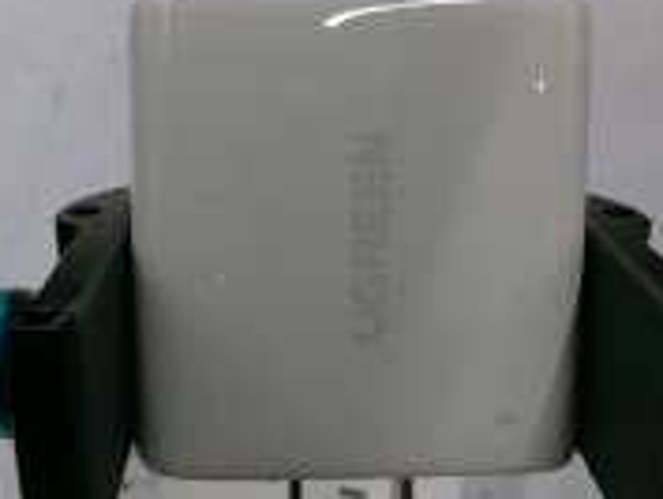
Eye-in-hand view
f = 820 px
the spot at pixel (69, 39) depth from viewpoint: 34 cm
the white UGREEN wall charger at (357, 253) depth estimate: 8 cm
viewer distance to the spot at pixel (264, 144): 8 cm
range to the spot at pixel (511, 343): 8 cm
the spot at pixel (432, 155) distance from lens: 8 cm
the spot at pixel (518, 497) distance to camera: 27 cm
